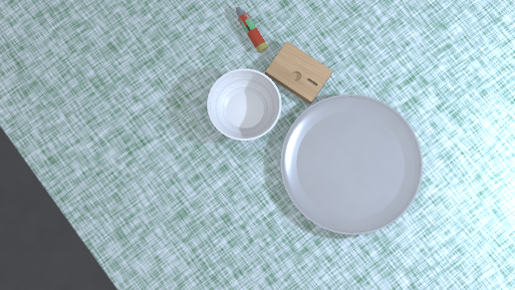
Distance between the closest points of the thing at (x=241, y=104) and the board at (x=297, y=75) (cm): 1.5
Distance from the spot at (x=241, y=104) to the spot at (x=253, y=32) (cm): 11.2
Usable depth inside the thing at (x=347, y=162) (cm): 1.3
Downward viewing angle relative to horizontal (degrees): 78
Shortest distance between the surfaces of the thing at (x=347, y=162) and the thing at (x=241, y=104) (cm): 2.5
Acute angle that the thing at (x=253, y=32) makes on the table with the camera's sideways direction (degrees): 59
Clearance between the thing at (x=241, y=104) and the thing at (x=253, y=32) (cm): 4.3
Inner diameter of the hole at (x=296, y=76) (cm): 1.5
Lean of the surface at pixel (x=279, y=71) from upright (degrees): 90
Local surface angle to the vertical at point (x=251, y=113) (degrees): 90
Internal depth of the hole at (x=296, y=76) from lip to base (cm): 0.5
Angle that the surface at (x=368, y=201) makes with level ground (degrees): 0
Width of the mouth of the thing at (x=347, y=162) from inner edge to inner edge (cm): 20.7
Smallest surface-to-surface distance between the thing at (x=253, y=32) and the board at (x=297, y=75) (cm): 2.0
